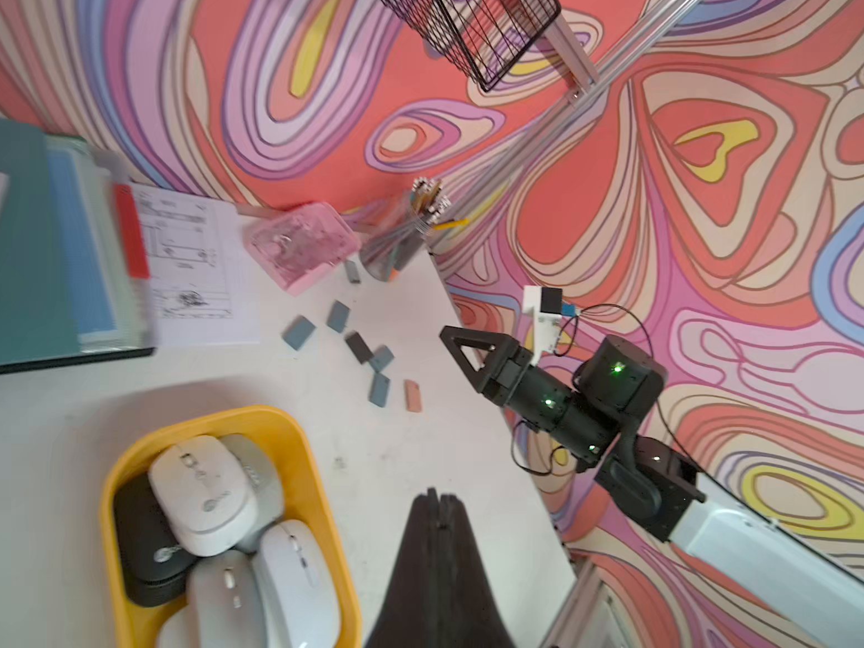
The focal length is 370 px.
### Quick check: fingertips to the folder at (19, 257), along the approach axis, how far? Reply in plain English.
0.240 metres forward.

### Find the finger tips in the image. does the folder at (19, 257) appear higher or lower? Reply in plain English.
In the image, the folder at (19, 257) appears higher than the finger tips.

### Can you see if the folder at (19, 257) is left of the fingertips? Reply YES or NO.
YES

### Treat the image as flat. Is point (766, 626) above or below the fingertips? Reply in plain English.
Point (766, 626) appears below the fingertips in the image.

